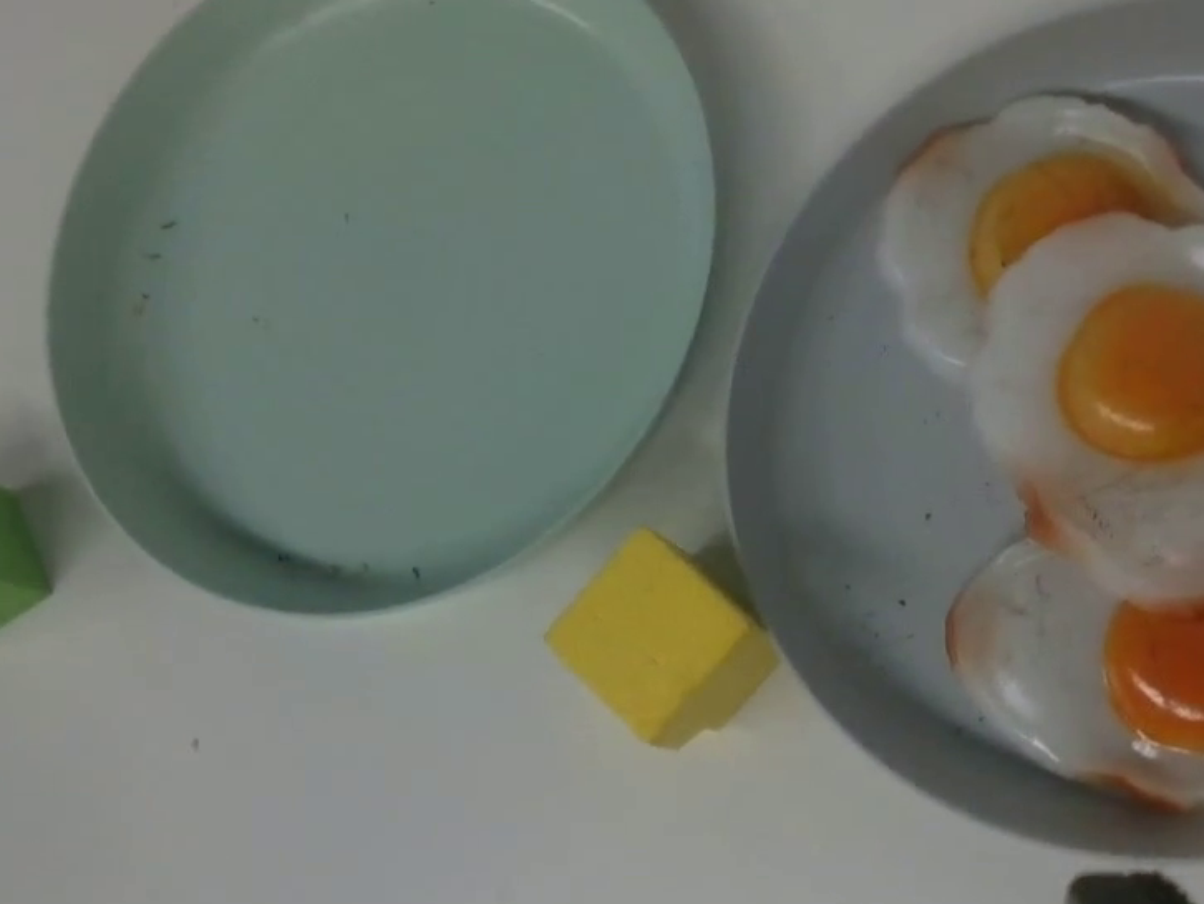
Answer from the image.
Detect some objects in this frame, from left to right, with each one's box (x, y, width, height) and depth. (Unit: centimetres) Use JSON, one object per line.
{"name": "light green plate", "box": [48, 0, 667, 614], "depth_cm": 39.9}
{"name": "yellow cube", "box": [547, 531, 229, 217], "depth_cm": 32.4}

